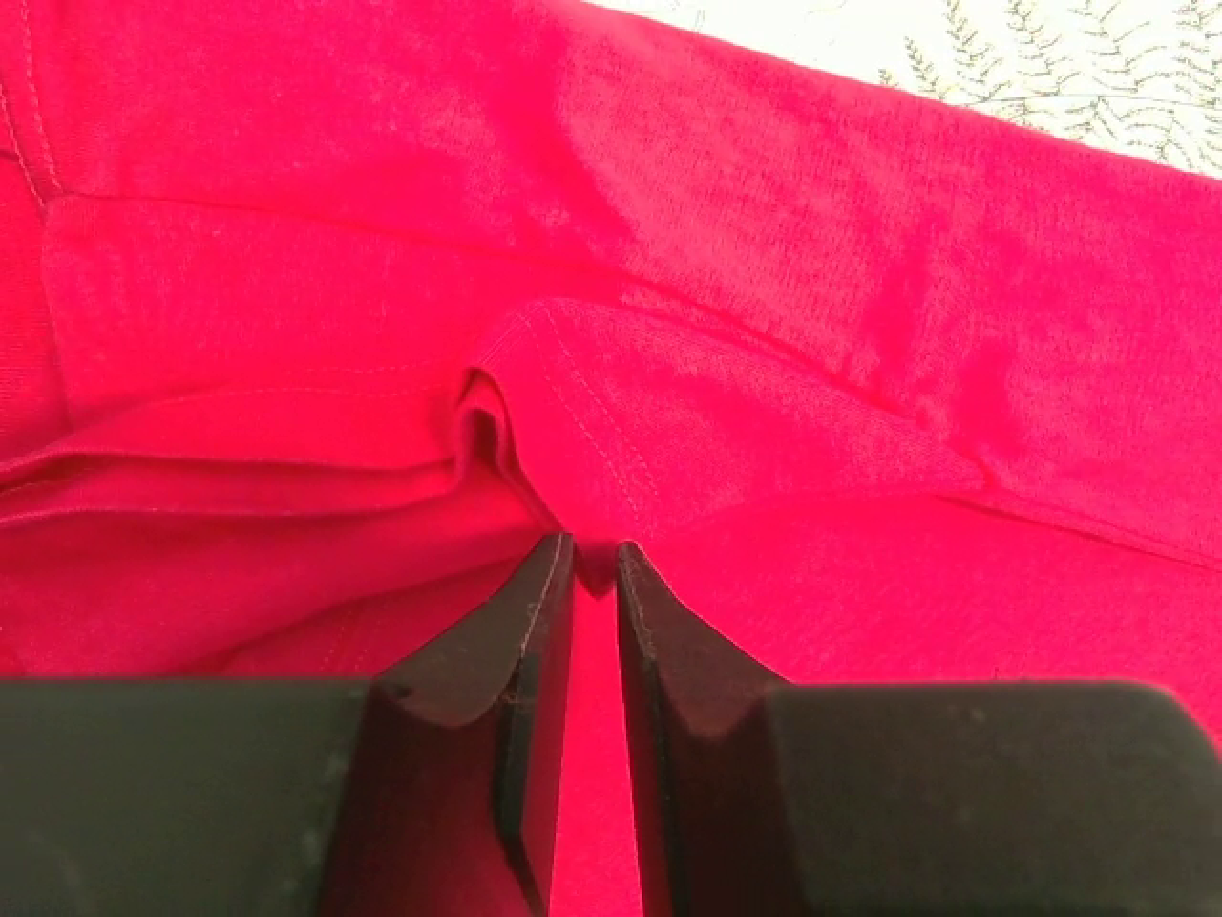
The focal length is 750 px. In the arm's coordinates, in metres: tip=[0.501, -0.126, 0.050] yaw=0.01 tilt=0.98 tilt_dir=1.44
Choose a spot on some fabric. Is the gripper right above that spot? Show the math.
Fabric: pixel (388, 291)
Where the gripper would land: (580, 554)
Gap right in the image ≈ -0.041 m
Gap up in the image ≈ 0.056 m
Image right, in the arm's axes = (cos(yaw), sin(yaw)) = (cos(0.01), sin(0.01)) = (1.000, 0.010)
Image up, in the arm's axes = (-sin(yaw), cos(yaw)) = (-0.010, 1.000)
Move = gap right × image right + gap up × image up = -0.041 × (1.000, 0.010) + 0.056 × (-0.010, 1.000) = (-0.042, 0.056) m
Goal = tip + move = (0.501, -0.126) + (-0.042, 0.056) = (0.459, -0.070) m
Length of the move = √((-0.042)² + 0.056²) = 0.070 m
Lined up (within 0.02 m)? 0.070 ≥ 0.02, so no
